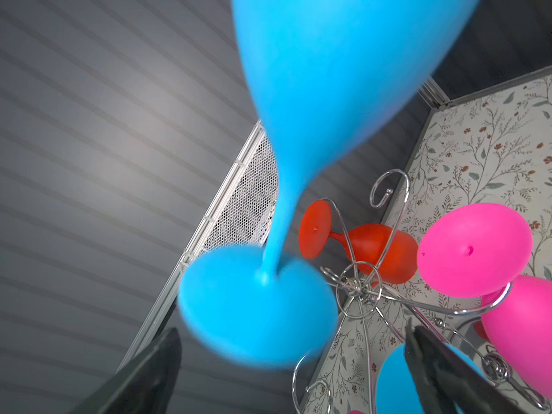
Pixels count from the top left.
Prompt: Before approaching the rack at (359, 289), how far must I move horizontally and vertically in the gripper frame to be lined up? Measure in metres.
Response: Right 0.068 m, down 0.091 m.

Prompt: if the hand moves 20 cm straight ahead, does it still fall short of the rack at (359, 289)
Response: Nope.

